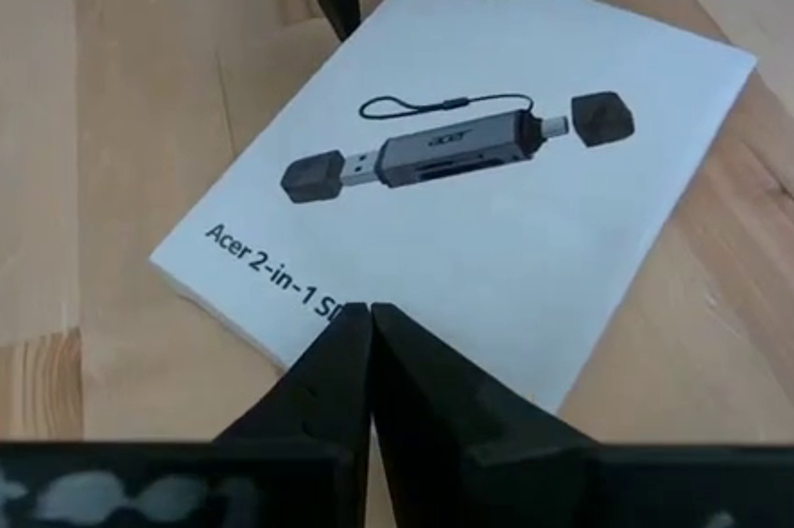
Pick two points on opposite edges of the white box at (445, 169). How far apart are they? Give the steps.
True span ≈ 8.9 cm
Edge pixels: (304, 88), (633, 277)
Apparent span = √((633 − 304)² + (277 − 88)²) = 379 px
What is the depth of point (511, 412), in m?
0.065
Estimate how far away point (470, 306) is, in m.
0.117
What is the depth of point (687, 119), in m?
0.130
